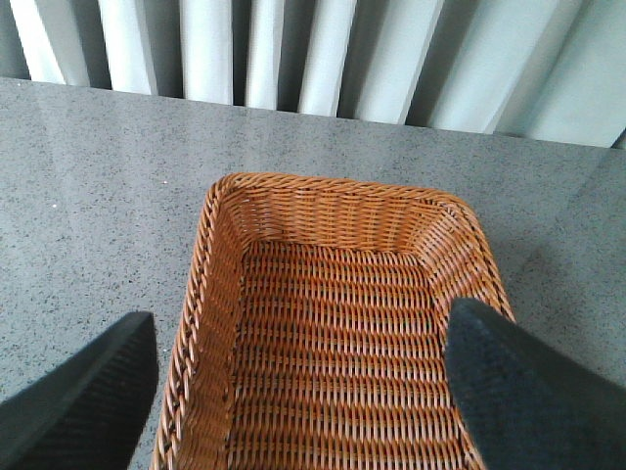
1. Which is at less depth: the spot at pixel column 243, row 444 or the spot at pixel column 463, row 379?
The spot at pixel column 463, row 379.
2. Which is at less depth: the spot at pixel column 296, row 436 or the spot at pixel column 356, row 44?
The spot at pixel column 296, row 436.
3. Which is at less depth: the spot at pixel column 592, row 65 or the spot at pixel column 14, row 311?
The spot at pixel column 14, row 311.
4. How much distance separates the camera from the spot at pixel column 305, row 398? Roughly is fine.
14 inches.
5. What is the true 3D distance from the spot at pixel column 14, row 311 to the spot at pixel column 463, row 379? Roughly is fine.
15 inches.
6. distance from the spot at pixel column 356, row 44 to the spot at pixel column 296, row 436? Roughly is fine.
17 inches.
